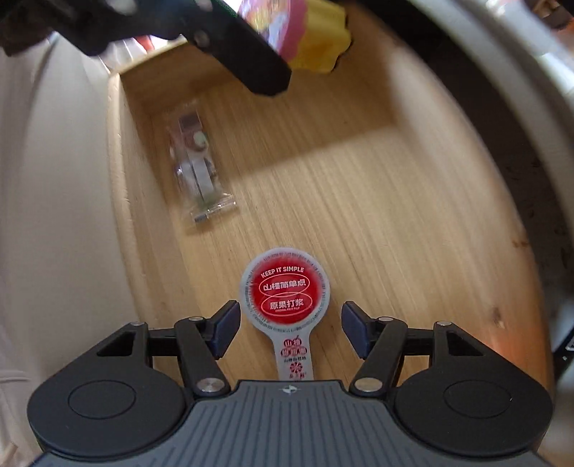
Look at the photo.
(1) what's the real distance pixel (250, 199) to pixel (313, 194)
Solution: 5cm
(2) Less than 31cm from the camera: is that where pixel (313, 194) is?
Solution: Yes
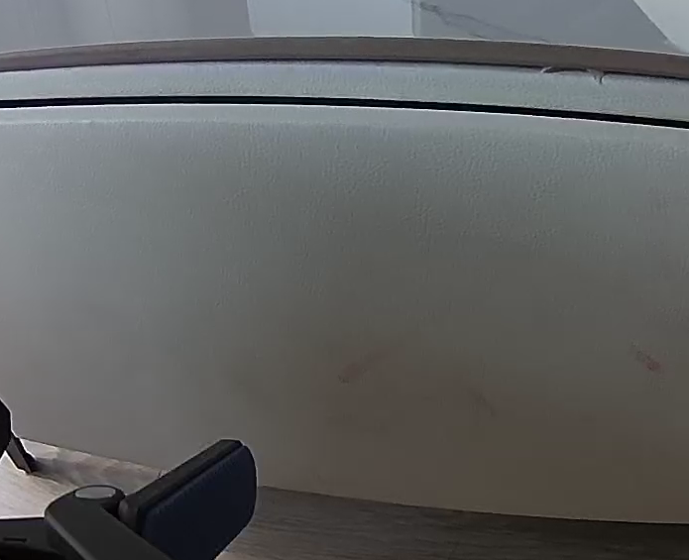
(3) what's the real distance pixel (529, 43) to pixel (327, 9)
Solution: 8cm
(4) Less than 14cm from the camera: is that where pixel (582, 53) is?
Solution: No
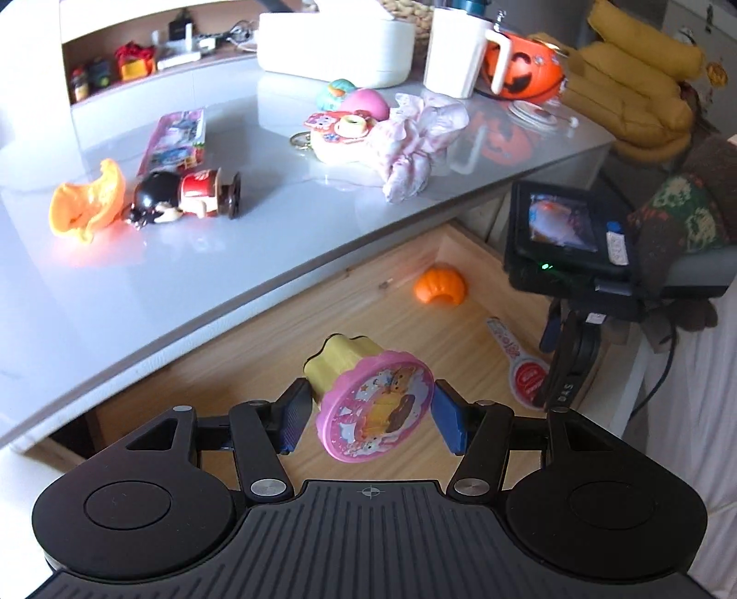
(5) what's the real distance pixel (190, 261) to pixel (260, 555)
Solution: 14cm
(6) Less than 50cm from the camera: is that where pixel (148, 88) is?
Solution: No
